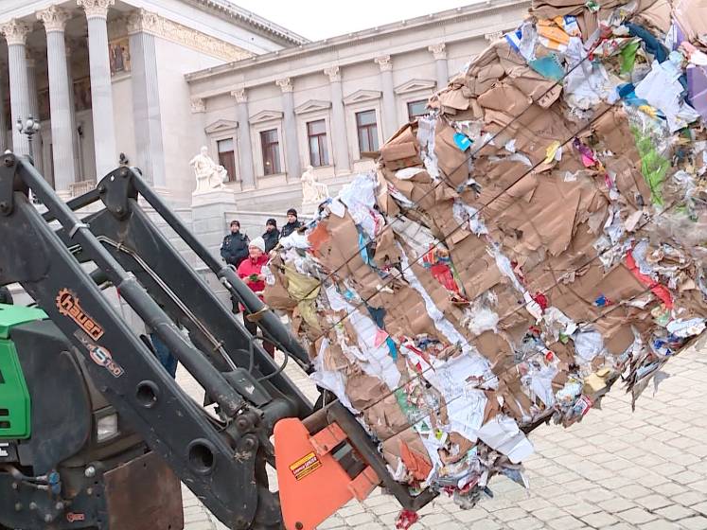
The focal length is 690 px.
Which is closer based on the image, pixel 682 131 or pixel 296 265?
pixel 682 131

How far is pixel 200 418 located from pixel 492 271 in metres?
1.36

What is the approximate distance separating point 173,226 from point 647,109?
8.55 feet

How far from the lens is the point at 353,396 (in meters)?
2.74

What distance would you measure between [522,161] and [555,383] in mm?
823

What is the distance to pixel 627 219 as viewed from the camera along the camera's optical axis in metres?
2.37

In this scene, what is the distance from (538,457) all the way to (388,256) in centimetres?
358

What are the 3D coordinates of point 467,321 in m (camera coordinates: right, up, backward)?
(0.42, -0.21, -2.57)

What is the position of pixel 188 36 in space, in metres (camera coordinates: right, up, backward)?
(-9.53, 13.22, -39.98)

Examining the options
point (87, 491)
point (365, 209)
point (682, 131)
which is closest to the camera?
point (682, 131)

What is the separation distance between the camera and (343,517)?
463cm

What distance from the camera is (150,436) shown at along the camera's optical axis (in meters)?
2.96

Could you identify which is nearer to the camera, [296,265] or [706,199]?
[706,199]

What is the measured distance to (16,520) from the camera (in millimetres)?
3439

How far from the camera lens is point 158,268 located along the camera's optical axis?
3.82m

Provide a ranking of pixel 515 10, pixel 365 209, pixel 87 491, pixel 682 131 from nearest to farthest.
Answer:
pixel 682 131, pixel 365 209, pixel 87 491, pixel 515 10

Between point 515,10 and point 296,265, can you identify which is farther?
point 515,10

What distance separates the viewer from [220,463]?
285cm

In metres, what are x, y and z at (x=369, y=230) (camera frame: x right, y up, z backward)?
(0.06, 0.13, -2.63)

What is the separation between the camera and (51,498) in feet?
11.0

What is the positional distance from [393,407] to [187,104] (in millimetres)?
40607

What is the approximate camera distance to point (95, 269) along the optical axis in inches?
134

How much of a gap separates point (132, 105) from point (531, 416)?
38.9 m
